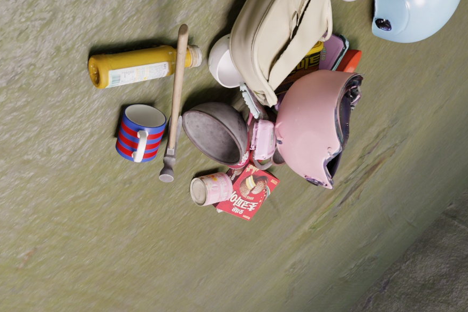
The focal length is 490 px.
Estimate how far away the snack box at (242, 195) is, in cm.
123.0
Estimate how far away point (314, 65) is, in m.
1.08
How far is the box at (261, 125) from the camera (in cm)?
96.3
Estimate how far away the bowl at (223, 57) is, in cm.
92.2
